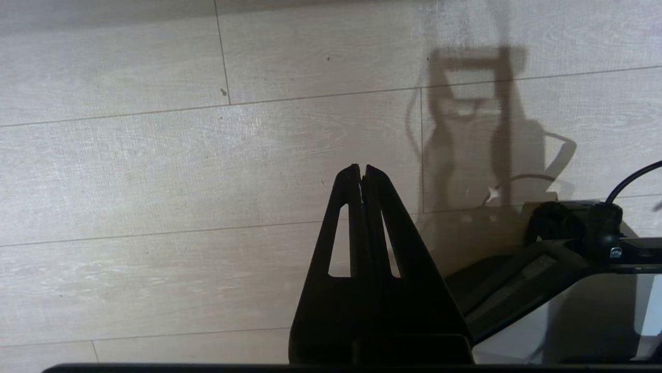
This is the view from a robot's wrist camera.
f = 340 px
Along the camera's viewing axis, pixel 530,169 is 52cm out.
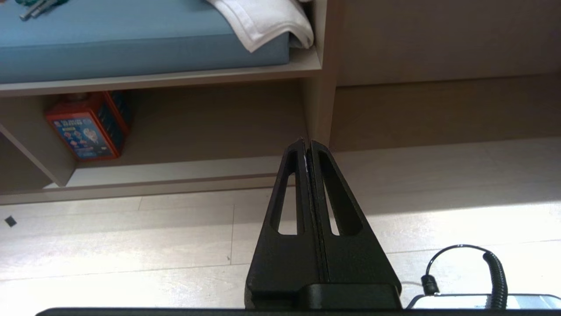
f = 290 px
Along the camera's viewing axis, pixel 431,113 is 114cm out.
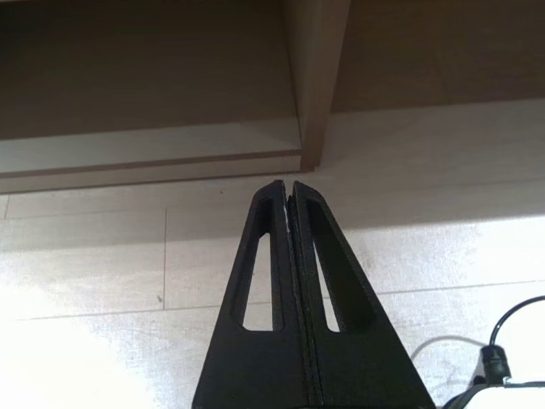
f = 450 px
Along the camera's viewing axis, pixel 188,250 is 79cm out.
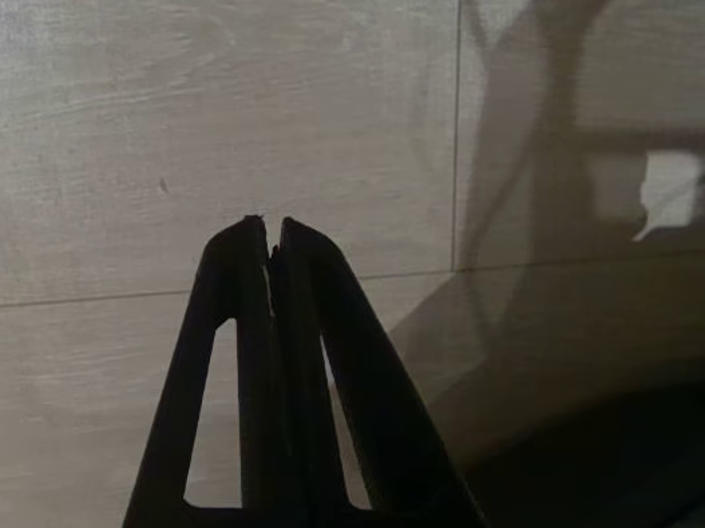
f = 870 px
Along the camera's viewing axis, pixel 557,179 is 50cm out.
